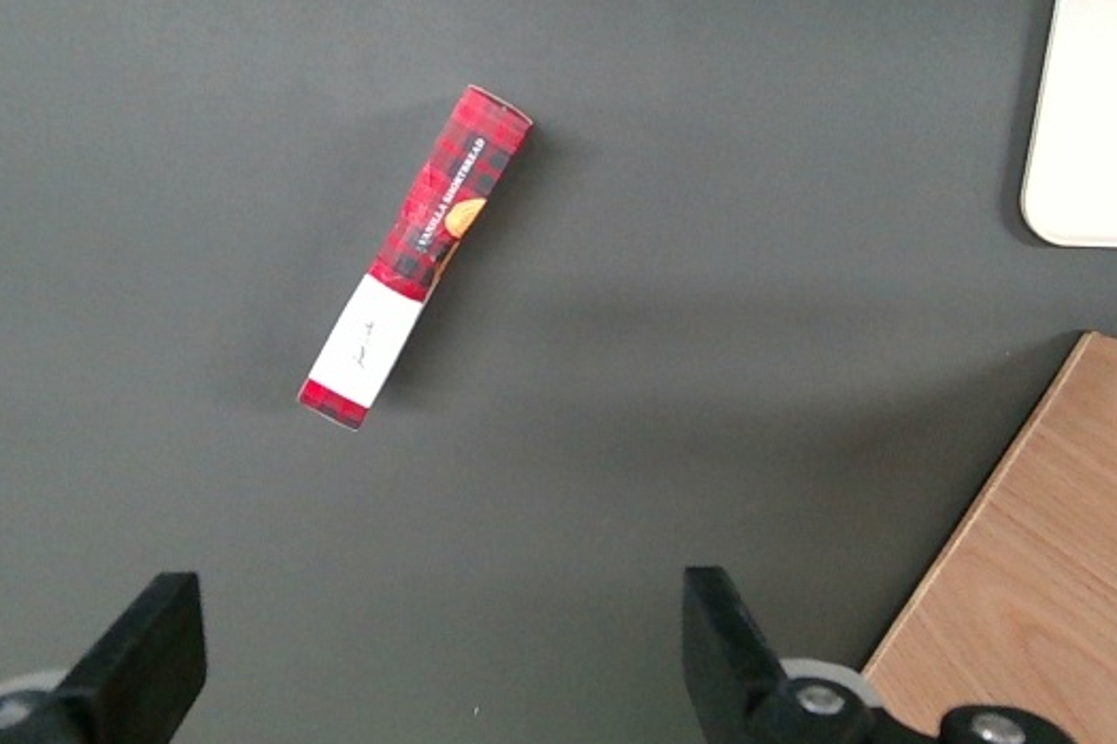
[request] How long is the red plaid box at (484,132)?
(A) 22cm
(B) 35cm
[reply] (A) 22cm
